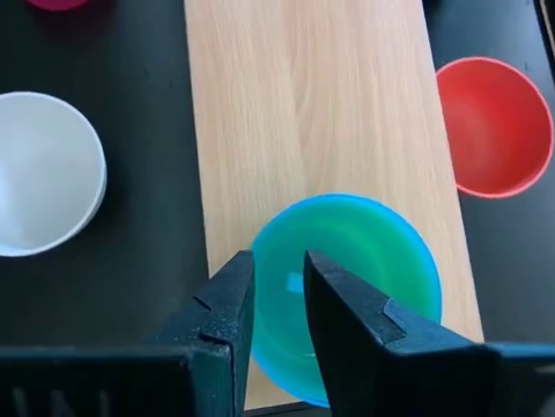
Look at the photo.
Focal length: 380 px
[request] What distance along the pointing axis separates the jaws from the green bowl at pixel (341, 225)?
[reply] 4.8 inches
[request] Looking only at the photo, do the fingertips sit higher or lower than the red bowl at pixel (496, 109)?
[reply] Lower
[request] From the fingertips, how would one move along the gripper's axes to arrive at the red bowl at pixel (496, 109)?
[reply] Right by 10.6 inches, then up by 0.5 inches, then forward by 13.7 inches
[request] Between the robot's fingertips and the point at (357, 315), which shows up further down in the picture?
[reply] The point at (357, 315)
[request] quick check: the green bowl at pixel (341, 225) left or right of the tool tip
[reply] Right
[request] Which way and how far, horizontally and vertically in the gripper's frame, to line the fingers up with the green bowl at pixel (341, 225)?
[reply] Right by 1.8 inches, then down by 1.4 inches
